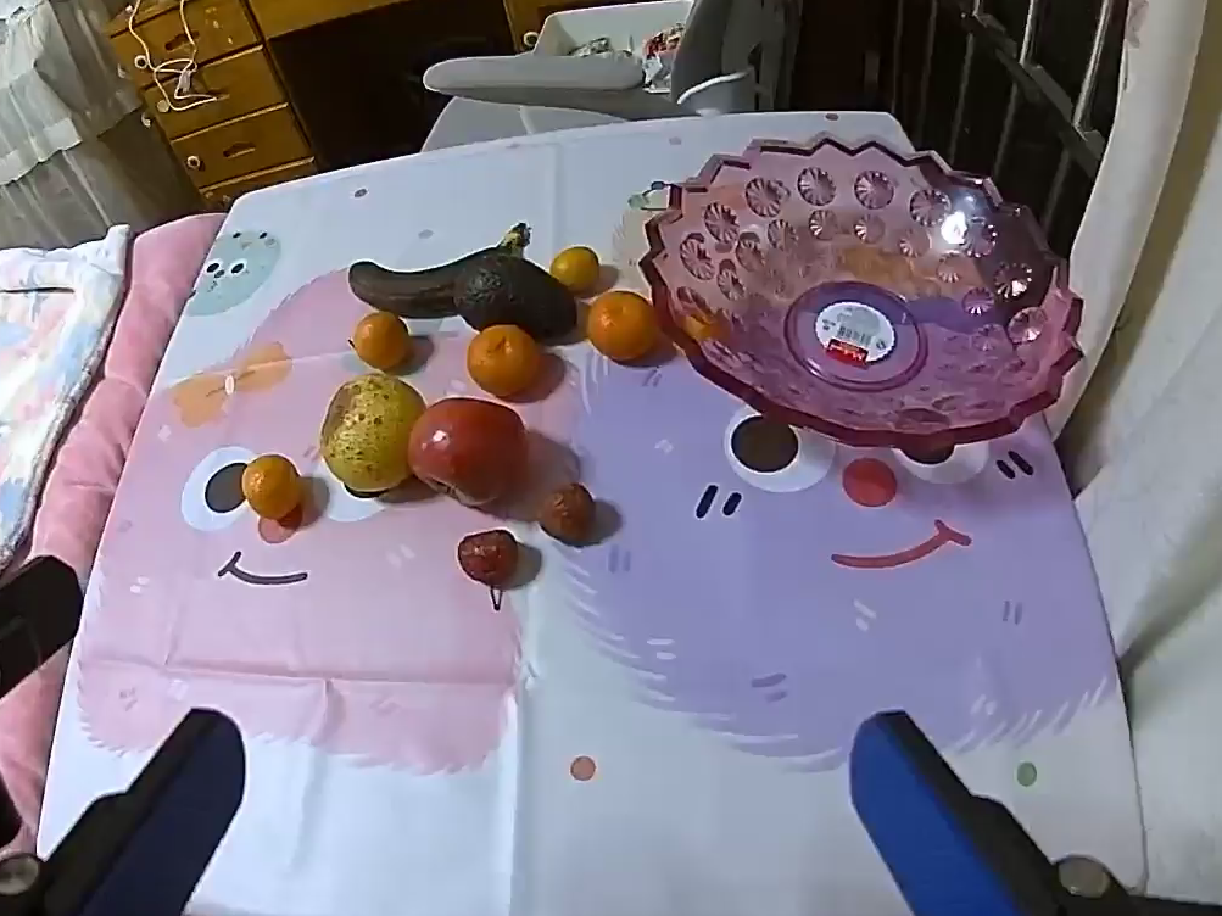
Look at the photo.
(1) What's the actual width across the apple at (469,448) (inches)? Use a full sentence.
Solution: The width of the apple at (469,448) is 2.8 in.
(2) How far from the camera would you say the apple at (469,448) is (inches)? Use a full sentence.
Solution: Looking through the camera, the apple at (469,448) is about 15.8 in away.
